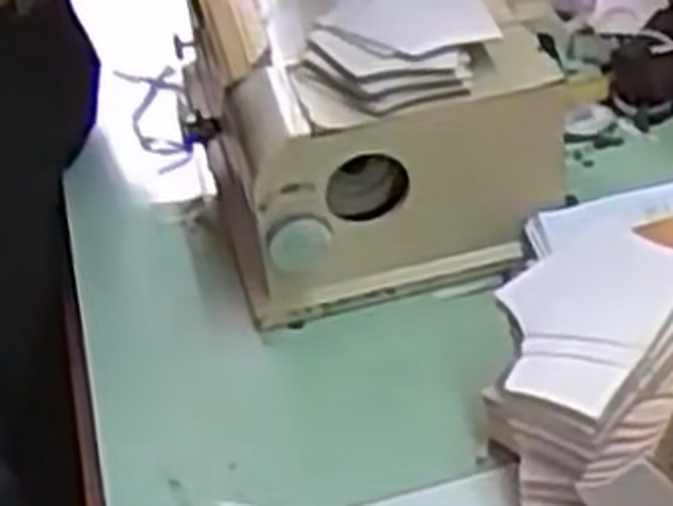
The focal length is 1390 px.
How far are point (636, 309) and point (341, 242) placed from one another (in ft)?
0.816

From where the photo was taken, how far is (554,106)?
932 mm

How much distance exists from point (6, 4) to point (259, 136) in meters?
0.231

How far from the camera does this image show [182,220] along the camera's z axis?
109.5 centimetres

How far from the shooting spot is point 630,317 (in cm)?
77.1

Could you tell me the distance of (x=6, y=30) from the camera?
3.463 ft

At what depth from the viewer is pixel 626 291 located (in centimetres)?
78.6

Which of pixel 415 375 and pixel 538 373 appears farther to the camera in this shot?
pixel 415 375

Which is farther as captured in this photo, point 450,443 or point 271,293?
point 271,293

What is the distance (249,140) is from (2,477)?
446mm

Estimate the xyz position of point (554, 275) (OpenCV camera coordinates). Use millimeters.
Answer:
(130, 14, 823)

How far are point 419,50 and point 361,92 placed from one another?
4.7 centimetres

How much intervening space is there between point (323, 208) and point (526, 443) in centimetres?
22.5

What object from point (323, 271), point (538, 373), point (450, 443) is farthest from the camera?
point (323, 271)

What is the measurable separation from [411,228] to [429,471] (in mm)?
185

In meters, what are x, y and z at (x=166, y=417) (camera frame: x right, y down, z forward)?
(-0.113, 0.109, 0.942)

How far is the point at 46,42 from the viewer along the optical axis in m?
1.111

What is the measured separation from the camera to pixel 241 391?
947 millimetres

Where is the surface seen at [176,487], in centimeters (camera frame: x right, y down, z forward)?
(-9.8, 14.4, 87.3)

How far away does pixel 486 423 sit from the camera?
0.855 metres

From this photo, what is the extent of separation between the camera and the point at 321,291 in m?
0.971

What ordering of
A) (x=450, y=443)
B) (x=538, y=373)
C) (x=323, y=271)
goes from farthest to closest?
(x=323, y=271), (x=450, y=443), (x=538, y=373)

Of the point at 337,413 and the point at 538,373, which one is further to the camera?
the point at 337,413
